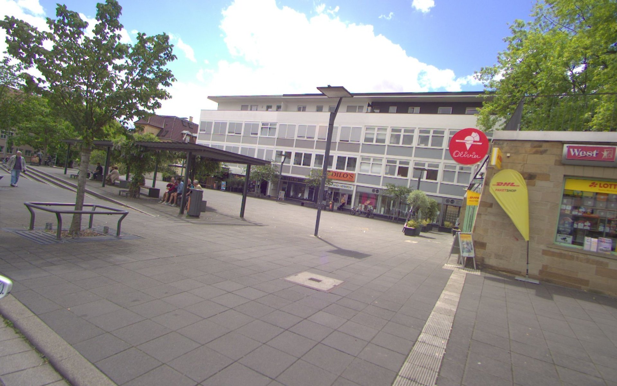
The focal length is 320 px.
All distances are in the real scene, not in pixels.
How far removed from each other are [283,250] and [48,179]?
21.7 meters

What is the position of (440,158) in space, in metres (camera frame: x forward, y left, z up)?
(32.25, -13.30, 4.22)

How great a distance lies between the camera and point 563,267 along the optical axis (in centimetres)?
757

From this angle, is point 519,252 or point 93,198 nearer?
point 519,252

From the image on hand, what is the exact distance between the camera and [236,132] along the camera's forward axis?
4563 centimetres

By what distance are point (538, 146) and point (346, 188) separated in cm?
2911

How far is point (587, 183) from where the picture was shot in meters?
7.59

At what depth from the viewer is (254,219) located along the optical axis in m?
14.8

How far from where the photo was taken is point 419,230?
18732 millimetres

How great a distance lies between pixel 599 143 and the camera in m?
7.30

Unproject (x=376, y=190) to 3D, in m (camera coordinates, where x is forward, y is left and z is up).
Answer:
(35.41, -7.46, 1.22)

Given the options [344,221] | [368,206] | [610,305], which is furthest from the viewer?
[368,206]

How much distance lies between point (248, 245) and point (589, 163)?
8.32 meters

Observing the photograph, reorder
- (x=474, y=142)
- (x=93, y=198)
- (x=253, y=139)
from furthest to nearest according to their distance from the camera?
1. (x=253, y=139)
2. (x=93, y=198)
3. (x=474, y=142)

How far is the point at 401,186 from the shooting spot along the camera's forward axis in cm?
2982

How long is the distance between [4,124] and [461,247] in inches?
698

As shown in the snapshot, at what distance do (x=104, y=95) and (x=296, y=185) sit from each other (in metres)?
34.4

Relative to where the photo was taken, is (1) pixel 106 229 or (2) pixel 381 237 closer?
(1) pixel 106 229

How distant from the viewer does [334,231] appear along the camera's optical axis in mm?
14511

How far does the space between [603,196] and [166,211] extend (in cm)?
1347

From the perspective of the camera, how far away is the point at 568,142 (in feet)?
24.9

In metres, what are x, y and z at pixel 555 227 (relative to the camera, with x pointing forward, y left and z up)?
(7.72, -5.97, -0.61)

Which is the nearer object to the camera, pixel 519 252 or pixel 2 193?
pixel 519 252
